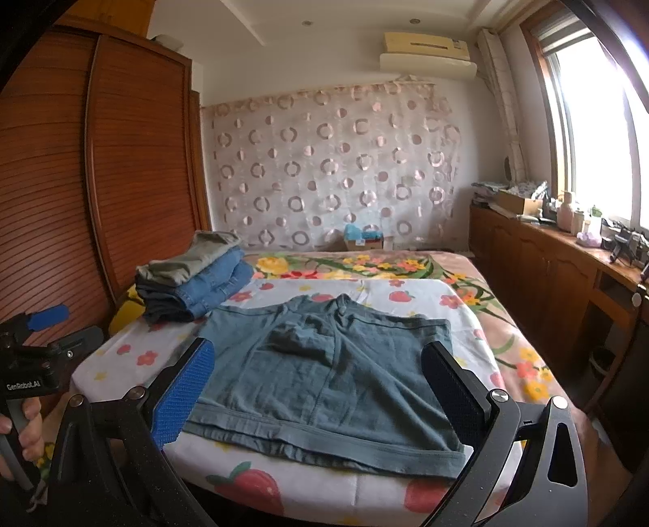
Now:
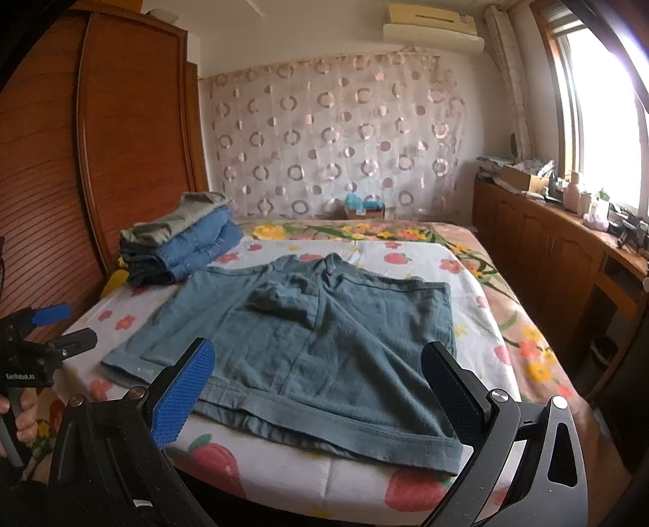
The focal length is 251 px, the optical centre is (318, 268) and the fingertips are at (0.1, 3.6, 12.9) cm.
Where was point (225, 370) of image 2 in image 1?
[256, 405]
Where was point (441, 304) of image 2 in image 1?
[442, 339]
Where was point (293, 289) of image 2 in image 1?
[310, 330]
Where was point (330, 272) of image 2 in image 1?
[342, 312]
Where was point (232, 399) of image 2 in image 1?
[267, 431]
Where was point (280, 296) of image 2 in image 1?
[300, 338]
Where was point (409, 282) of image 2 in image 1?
[413, 320]
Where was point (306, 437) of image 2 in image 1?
[335, 458]
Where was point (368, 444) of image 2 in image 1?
[387, 460]
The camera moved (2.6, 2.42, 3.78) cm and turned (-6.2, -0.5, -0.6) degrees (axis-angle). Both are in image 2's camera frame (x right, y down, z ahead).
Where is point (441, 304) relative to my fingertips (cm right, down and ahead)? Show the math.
In image 1: (442, 339)
Lens distortion: too large to triangulate
Estimated depth ≈ 29.1 cm
Right of the camera ≈ 15.7 cm
Down from the camera ≈ 4.6 cm
Offset = (right, down, depth) - fingertips = (15.7, 4.6, 29.1) - (0.1, 3.6, 12.9) = (15.6, 1.0, 16.2) cm
Between the fingers? no
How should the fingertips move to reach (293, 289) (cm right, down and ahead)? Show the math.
In image 1: (310, 330)
Lens distortion: small
With the camera's turn undone = (310, 330) rotated by (6.2, 0.5, 0.6) degrees = (312, 302)
Parallax in x = 312 - 293 = 19 px
Pixels from centre = 312 - 318 = -6 px
Depth = (focal length * move right - pixels from centre * move ahead) / parallax = (251 * 2.6 - (-6) * 3.78) / 19 = (652.6 - (-22.68)) / 19 = 675.28 / 19 = 35.5 cm
Right of the camera = (x - centre x) * depth / focal length = (293 - 318) * 35.5 / 251 = -3.5 cm
Down from the camera = (y - centre y) * depth / focal length = (289 - 268) * 35.5 / 251 = 3.0 cm
Offset = (right, down, depth) - fingertips = (-3.5, 3.0, 35.5) - (0.1, 3.6, 12.9) = (-3.6, -0.6, 22.6) cm
Between the fingers? no
